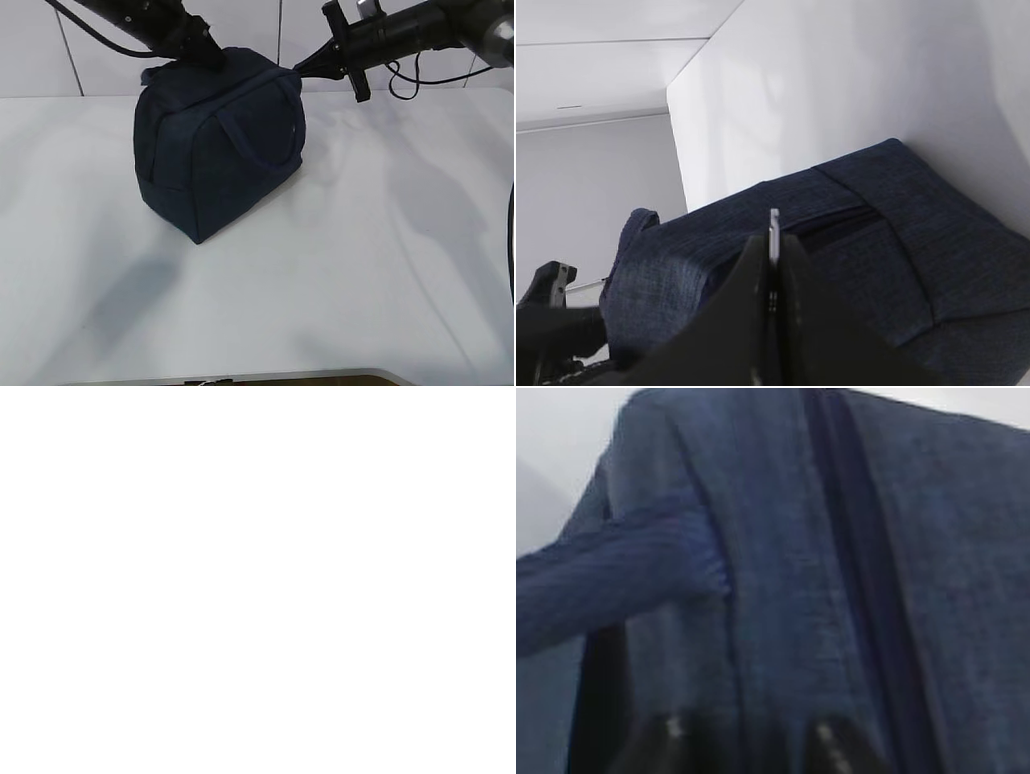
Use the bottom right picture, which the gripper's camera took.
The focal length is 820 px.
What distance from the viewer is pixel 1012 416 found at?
18.03 inches

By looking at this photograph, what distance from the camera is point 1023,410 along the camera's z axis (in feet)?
1.517

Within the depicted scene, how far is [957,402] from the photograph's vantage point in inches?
17.60

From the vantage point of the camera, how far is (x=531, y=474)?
0.347 metres

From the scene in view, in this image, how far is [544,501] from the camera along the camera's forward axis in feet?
1.126

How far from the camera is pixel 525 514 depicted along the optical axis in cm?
33.8

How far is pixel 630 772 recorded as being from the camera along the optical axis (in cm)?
10.0
